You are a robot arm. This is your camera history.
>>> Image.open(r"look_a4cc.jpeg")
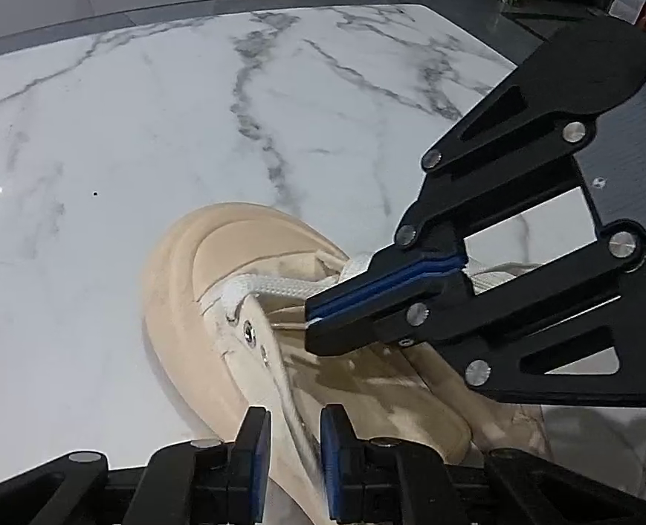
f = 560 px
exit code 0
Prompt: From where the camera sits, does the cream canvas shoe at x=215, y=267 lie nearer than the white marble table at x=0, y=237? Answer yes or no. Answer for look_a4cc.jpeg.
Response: yes

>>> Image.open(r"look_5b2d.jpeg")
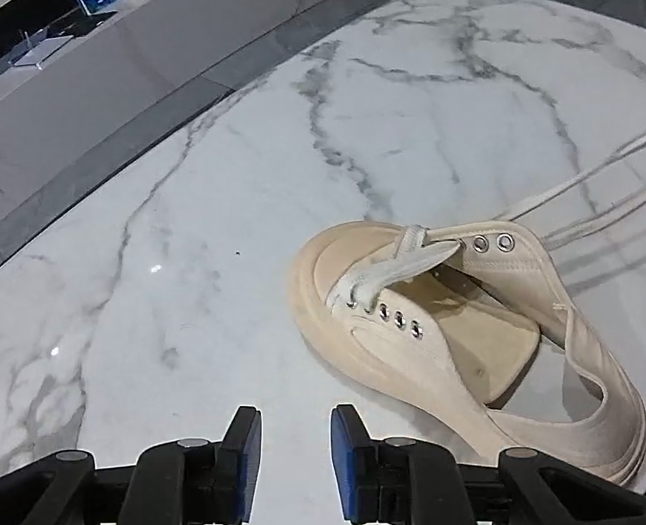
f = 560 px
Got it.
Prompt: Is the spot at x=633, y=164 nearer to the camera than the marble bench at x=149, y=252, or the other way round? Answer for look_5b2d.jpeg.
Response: The spot at x=633, y=164 is closest.

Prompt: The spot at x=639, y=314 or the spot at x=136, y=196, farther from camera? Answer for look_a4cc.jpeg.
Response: I think the spot at x=136, y=196.

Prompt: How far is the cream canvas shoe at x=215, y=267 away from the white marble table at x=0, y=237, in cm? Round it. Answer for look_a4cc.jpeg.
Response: I'd say 16cm.

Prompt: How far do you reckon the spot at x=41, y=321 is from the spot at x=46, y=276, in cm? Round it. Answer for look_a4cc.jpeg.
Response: approx 3cm

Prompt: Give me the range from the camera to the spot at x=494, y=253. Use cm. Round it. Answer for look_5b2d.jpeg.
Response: It's roughly 29cm from the lens.

